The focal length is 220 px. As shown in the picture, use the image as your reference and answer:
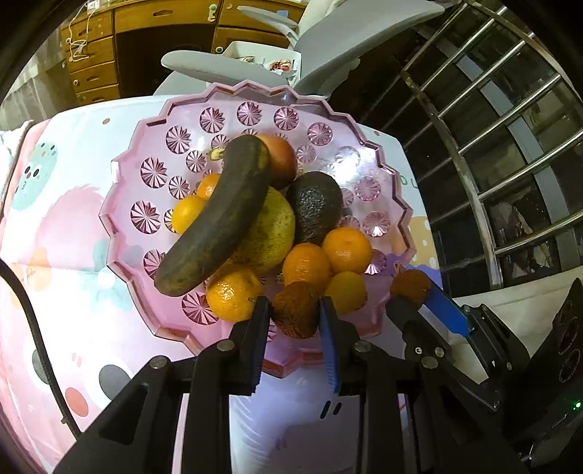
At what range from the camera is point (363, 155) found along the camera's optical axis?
9.15 inches

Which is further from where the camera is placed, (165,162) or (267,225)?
(165,162)

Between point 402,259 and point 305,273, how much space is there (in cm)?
9.7

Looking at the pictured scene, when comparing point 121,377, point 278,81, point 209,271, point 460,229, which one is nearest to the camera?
point 209,271

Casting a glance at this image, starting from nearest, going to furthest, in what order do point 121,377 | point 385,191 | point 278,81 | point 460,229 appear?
point 121,377 → point 385,191 → point 278,81 → point 460,229

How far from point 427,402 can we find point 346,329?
0.163 ft

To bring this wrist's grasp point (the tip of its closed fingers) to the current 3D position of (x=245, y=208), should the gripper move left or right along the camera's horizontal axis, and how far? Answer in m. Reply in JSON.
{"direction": "left", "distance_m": 0.024}

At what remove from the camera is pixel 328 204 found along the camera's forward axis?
19.4cm

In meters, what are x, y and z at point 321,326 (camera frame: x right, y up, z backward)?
(0.016, -0.041, -0.111)

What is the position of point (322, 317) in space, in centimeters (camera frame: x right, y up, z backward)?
(1.6, -3.5, -10.8)

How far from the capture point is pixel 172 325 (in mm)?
115

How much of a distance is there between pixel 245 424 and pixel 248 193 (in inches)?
8.01

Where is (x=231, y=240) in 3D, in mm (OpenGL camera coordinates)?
(-31, 4, -115)

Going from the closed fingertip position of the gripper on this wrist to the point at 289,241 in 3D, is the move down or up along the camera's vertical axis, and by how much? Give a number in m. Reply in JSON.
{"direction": "up", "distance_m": 0.039}

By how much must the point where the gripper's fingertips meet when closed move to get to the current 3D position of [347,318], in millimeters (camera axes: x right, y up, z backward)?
(44, -20, -35)

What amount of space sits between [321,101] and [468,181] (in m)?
0.366

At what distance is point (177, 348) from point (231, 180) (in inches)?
5.97

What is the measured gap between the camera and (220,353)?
0.241ft

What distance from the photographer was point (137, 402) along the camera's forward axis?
47mm

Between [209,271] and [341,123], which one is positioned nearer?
[209,271]

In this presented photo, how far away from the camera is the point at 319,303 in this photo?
0.118 metres

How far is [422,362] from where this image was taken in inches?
2.48

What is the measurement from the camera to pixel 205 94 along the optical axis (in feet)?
0.577

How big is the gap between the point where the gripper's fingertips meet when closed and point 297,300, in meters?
0.018

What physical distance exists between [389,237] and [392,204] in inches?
1.46

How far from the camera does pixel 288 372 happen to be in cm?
12.6

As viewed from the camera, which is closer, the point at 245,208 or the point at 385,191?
the point at 245,208
